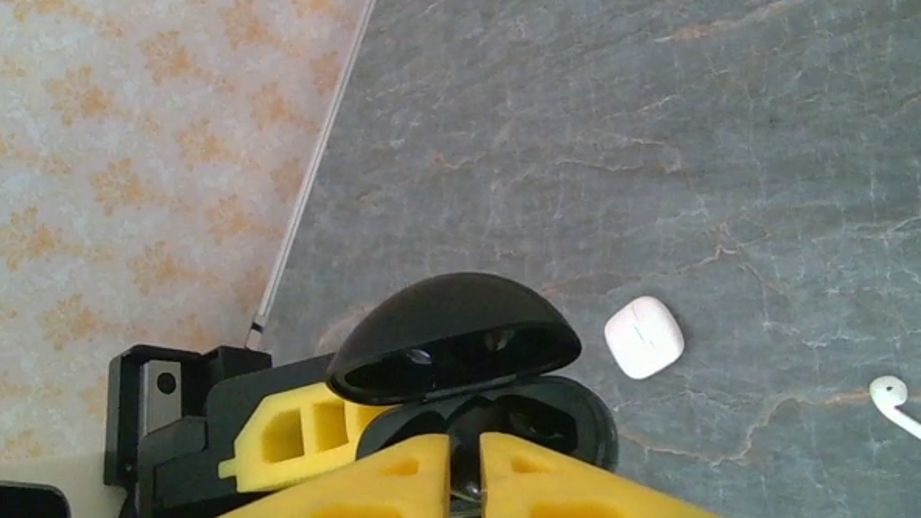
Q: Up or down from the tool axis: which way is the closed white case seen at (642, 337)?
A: Down.
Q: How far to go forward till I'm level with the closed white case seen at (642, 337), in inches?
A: 9.6 in.
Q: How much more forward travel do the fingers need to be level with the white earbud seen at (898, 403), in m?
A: 0.167 m.
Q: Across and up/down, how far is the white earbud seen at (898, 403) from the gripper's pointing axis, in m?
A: 0.219 m to the right, 0.138 m down.
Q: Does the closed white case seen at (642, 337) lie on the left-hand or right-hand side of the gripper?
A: Right.
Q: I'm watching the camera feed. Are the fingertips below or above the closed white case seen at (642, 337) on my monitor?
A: Below.
